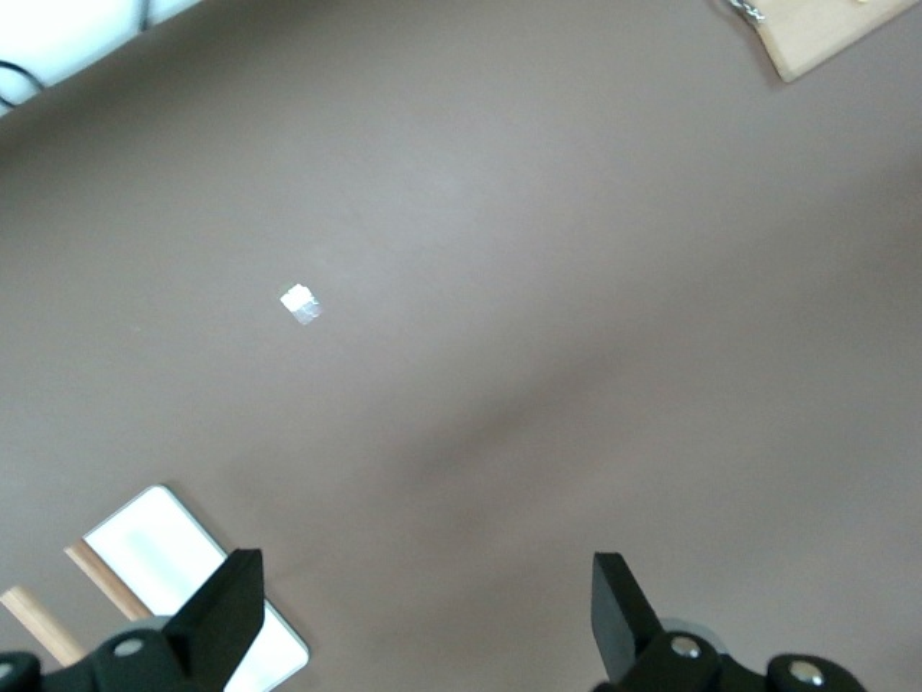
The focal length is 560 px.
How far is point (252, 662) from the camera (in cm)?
57.9
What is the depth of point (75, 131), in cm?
50.9
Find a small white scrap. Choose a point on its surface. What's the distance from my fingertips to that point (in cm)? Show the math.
Where the fingertips would meet: at (430, 563), depth ≈ 16.4 cm
Small white scrap: at (300, 303), depth ≈ 54.0 cm
Ahead = object depth − fingertip depth = 54.0 − 16.4 = 37.6 cm
Right of the fingertips ≈ -14.9 cm
Down from the fingertips ≈ -10.9 cm
Straight-line distance = √(ahead² + right² + down²) = √(37.6² + (-14.9)² + (-10.9)²) = 41.9 cm
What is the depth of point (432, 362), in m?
0.55
